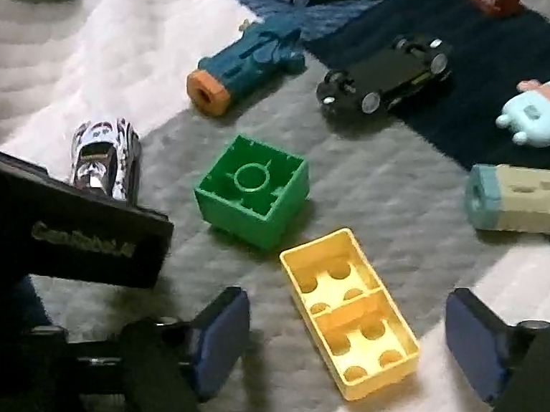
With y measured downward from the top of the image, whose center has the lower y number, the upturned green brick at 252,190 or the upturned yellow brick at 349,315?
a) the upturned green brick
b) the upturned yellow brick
a
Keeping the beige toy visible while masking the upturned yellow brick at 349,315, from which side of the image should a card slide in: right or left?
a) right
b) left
b
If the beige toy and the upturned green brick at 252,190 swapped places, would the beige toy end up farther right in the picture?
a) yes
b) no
b
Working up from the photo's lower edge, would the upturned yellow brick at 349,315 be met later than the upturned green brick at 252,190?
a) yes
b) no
b
